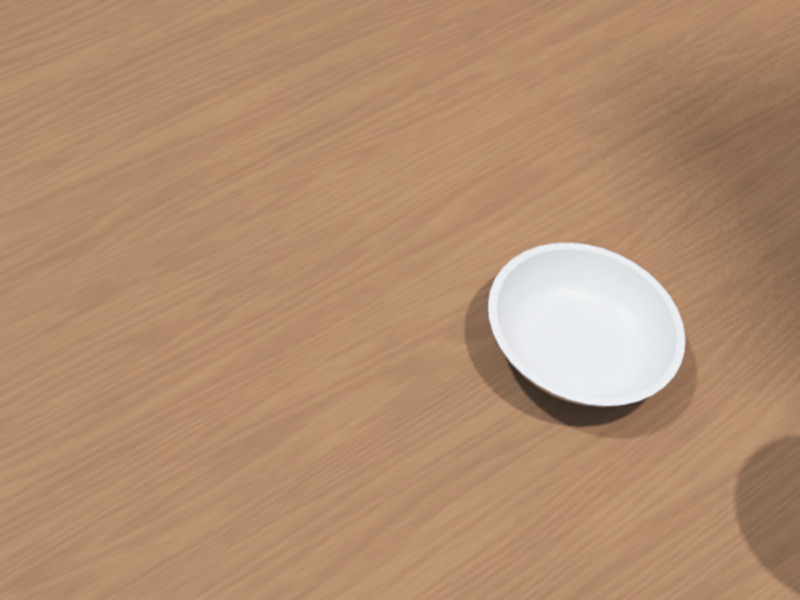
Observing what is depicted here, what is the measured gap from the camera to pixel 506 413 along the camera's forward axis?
2.010 ft

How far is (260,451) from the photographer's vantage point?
0.58m

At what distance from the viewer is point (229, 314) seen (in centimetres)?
61.7

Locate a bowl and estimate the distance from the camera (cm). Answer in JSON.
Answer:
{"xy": [586, 324], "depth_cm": 64.2}

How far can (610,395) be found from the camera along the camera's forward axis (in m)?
0.62

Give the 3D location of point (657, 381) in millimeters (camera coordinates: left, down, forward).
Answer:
(-97, 31, 612)

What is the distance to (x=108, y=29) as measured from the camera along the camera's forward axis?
2.295 ft

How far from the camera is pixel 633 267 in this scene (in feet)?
2.12

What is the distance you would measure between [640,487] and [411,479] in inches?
3.42

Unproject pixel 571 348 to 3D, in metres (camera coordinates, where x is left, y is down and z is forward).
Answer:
(-0.067, 0.019, 0.633)

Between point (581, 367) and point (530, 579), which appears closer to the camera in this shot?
point (530, 579)

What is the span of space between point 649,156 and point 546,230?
7.1 centimetres

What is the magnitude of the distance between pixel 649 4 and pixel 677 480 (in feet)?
0.89

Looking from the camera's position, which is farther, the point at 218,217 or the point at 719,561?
the point at 218,217

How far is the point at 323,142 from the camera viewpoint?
0.68m

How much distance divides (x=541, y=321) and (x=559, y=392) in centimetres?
4.6

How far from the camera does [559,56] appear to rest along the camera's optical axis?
2.437 ft
